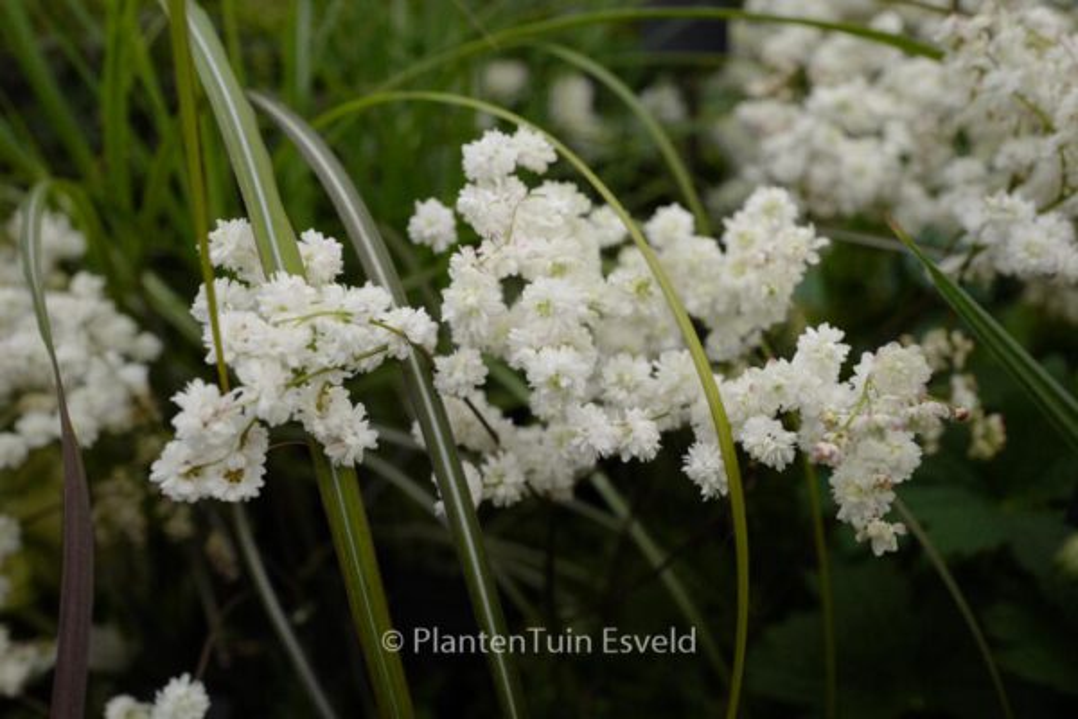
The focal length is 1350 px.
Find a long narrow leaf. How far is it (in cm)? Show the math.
Pixel: (647, 126)
Endpoints: (554, 44), (710, 232)
Size in the image = sqrt((710 - 554)**2 + (232 - 44)**2) = 244 px
Actual size ~ 6.6 cm
Depth = focal length * actual size / size in the image = 1350 * 6.6 / 244 = 36.5 cm
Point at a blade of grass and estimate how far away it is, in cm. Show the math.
Pixel: (635, 536)
Endpoints: (498, 363), (728, 683)
Size in the image = sqrt((728 - 498)**2 + (683 - 363)**2) = 394 px
Actual size ~ 11.0 cm
Depth = focal length * actual size / size in the image = 1350 * 11.0 / 394 = 37.7 cm
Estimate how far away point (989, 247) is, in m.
0.343
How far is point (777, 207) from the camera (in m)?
0.326
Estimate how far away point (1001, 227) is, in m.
0.336
